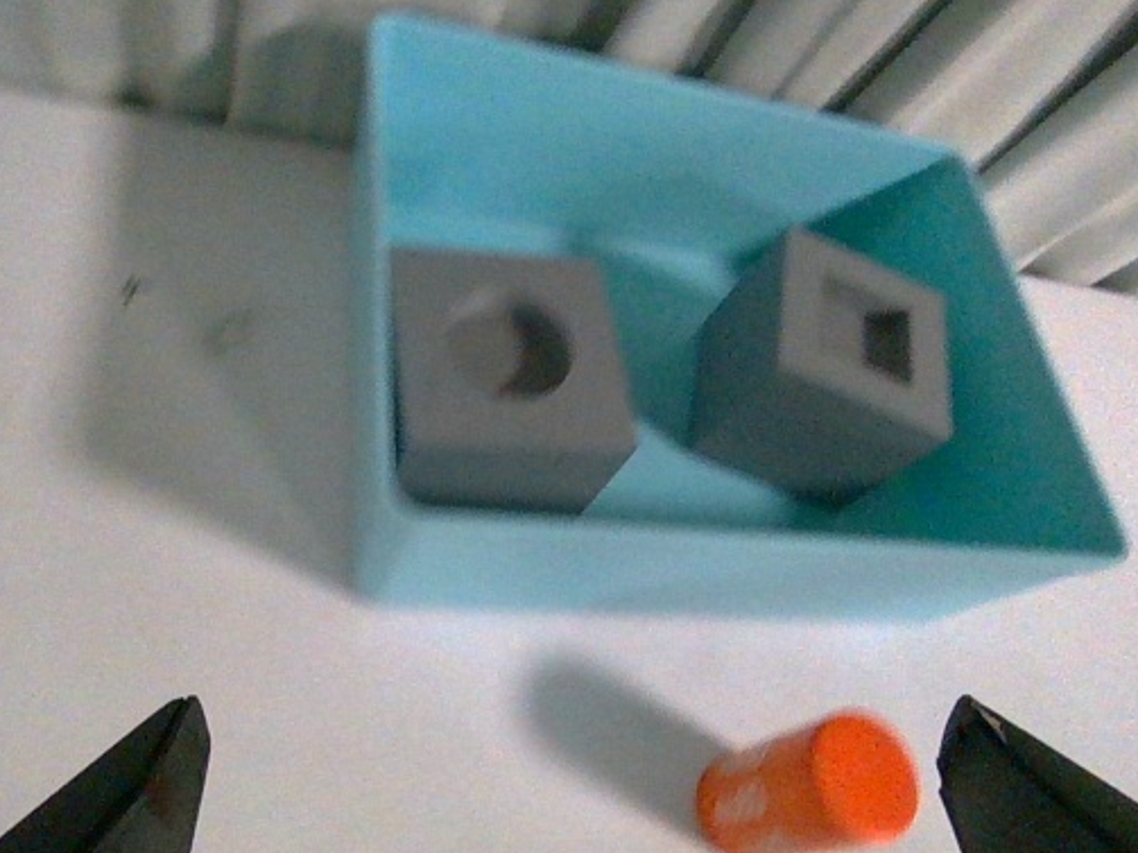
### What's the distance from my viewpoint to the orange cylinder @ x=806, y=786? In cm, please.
31.0 centimetres

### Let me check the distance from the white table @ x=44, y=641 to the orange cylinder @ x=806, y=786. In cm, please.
27.7 centimetres

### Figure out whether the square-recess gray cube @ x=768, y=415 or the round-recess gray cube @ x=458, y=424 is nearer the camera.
The round-recess gray cube

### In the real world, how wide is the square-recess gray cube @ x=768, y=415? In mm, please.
130 millimetres

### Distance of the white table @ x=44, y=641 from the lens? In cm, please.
33.0 centimetres

